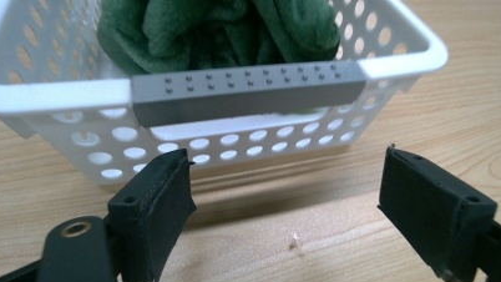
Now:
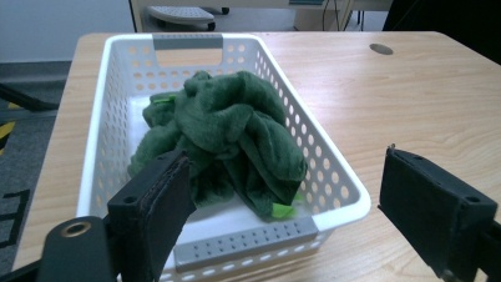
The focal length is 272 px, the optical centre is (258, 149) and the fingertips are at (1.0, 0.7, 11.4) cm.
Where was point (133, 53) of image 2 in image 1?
out of view
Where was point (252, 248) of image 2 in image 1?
[263, 91]
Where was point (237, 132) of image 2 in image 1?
out of view
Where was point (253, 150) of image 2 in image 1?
[267, 1]
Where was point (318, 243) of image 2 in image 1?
[351, 135]
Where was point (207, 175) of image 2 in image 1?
[203, 45]
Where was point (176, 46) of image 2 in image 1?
out of view
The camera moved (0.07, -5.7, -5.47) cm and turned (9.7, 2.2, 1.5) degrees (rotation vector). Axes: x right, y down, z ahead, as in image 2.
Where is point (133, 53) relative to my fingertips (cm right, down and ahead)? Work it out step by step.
Match in image 1: out of view, so can't triangulate
Depth by eye ≈ 30.1 cm
Right of the camera ≈ -13.9 cm
Down from the camera ≈ -10.8 cm
Offset = (right, down, depth) − fingertips = (-13.9, -10.8, 30.1) − (1.0, 0.7, 11.4) = (-14.9, -11.5, 18.7) cm
If I closed now, would that point be between the fingertips? no
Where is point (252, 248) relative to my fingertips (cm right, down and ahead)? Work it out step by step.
Match in image 1: (263, 91)
Lens distortion: small
Without the rotation = (263, 91) rotated by (-9.7, -2.2, -1.5) degrees = (252, 138)
Disparity in y = 138 − 248 = -110 px
Pixels from centre = 138 − 149 = -11 px
Depth = (focal length × move down − pixels from centre × move ahead) ÷ disparity = (272 × (-5.7) − (-11) × (-5.47)) ÷ (-110) = (-1550.4 − 60.17) ÷ (-110) = -1610.57 ÷ (-110) = 14.6 cm
Right of the camera = (x − centre x) × depth ÷ focal length = (252 − 258) × 14.6 ÷ 272 = -0.3 cm
Down from the camera = (y − centre y) × depth ÷ focal length = (248 − 149) × 14.6 ÷ 272 = 5.3 cm
Offset = (right, down, depth) − fingertips = (-0.3, 5.3, 14.6) − (1.0, 0.7, 11.4) = (-1.3, 4.6, 3.2) cm
If I closed now, would that point be between the fingertips? no
